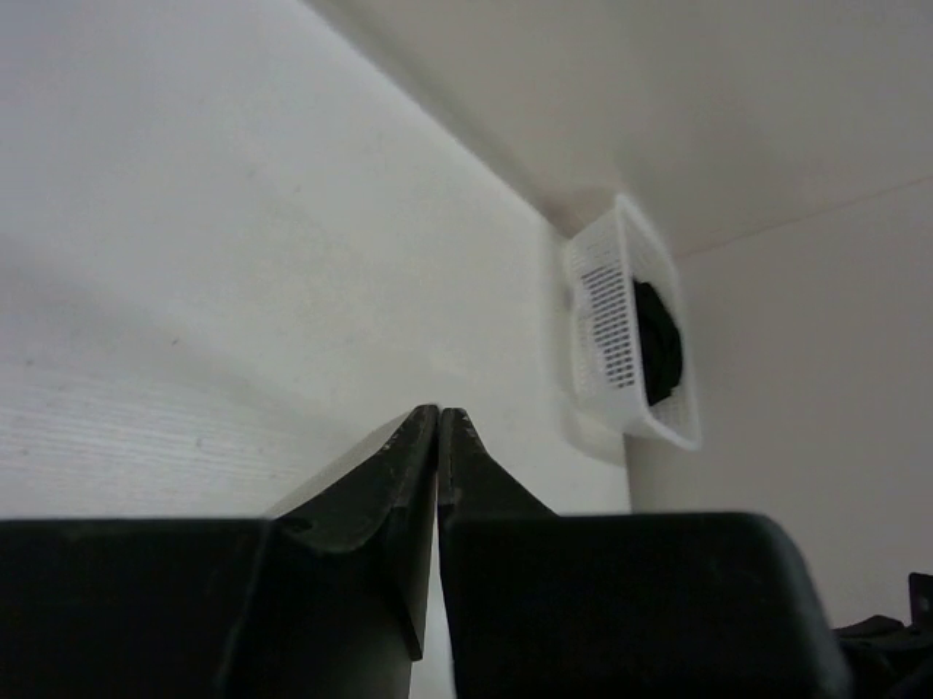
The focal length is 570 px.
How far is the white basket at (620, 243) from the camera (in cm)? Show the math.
True size ~ 33.0 cm
Opposite edges: (614, 206), (640, 436)
Size in the image = sqrt((640 - 614)**2 + (436 - 206)**2) = 231 px
Distance from the camera = focal length * true size / size in the image = 570 * 33.0 / 231 = 81.4 cm
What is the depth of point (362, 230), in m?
0.501
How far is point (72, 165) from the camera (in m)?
0.321
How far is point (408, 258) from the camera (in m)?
0.544
